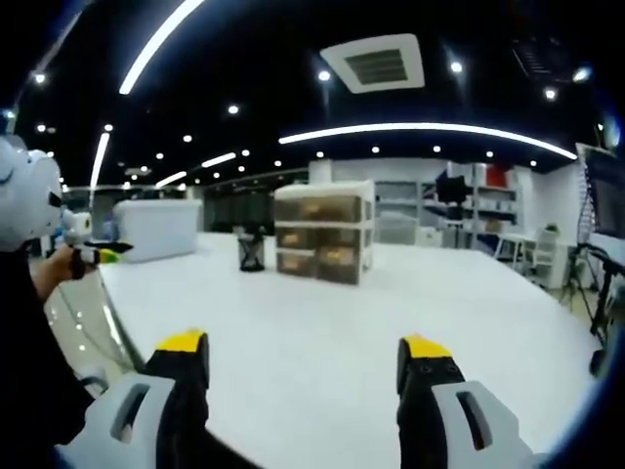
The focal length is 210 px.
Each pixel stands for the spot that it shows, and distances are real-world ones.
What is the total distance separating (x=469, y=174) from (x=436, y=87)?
107.66 inches

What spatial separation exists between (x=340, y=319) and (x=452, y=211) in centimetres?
312.7

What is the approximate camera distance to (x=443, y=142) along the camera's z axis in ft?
11.95

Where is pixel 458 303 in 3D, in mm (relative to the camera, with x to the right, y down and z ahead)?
(307, 126, 323)

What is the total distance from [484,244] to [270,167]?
5986 mm

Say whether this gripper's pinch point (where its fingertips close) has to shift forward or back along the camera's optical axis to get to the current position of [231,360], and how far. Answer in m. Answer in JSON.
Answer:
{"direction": "forward", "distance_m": 0.078}

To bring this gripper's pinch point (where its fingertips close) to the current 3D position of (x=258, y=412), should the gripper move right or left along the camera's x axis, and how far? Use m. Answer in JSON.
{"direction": "left", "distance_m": 0.054}

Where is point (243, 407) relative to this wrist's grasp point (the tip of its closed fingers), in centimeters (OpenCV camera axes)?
(-6.9, 9.6, 0.8)

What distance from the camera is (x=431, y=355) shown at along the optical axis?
0.08 meters

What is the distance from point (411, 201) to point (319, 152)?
2.76 metres

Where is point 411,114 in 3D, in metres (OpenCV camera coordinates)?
(1.845, -2.229, 2.802)

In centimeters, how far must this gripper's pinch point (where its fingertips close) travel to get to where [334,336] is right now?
16.2

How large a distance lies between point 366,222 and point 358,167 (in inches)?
208.79

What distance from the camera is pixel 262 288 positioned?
45.9cm

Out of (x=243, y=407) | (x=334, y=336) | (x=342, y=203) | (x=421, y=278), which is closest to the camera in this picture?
(x=243, y=407)

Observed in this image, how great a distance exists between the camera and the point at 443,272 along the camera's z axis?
54.7cm

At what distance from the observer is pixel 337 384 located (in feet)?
0.57

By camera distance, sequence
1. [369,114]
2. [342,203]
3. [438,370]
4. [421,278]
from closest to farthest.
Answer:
[438,370], [342,203], [421,278], [369,114]

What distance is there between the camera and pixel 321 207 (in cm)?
46.6

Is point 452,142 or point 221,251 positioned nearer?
point 221,251

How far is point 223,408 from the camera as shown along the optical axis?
0.426ft

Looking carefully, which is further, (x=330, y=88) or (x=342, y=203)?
(x=330, y=88)

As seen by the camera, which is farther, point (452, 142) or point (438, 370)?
point (452, 142)

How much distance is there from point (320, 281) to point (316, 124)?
12.884ft

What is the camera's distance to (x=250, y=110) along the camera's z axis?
3020mm

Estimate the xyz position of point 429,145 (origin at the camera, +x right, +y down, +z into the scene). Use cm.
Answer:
(295.4, -232.4, 396.7)

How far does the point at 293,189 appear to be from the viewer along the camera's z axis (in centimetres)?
49.8
